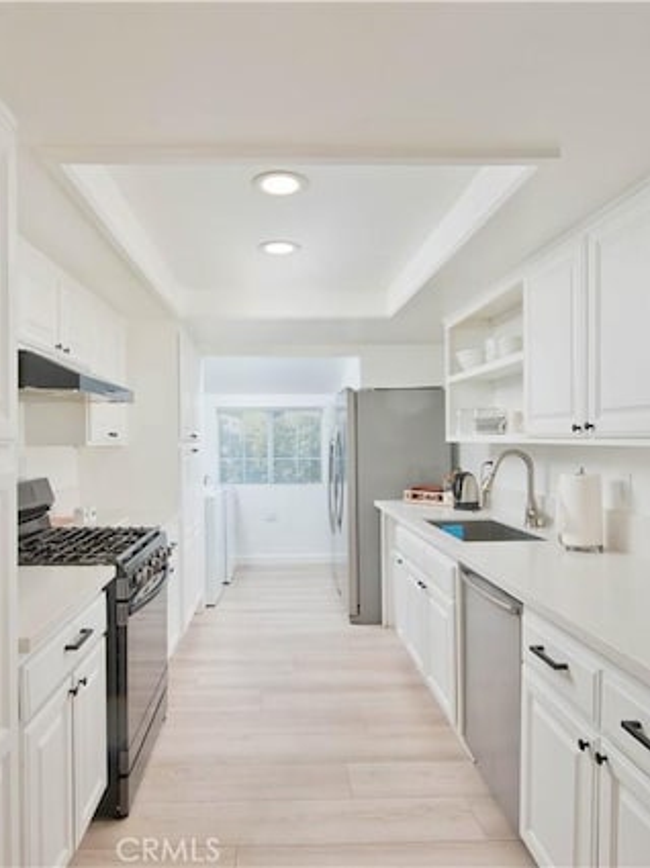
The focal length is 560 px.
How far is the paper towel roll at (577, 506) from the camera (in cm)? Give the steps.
Edges: (581, 470), (580, 550)
True span ≈ 31.7 cm
Span in pixels = √((581 - 580)² + (550 - 470)²) = 80 px
Distance from the camera = focal length × true span / span in pixels = 560 × 31.7 / 80 = 221.9 cm
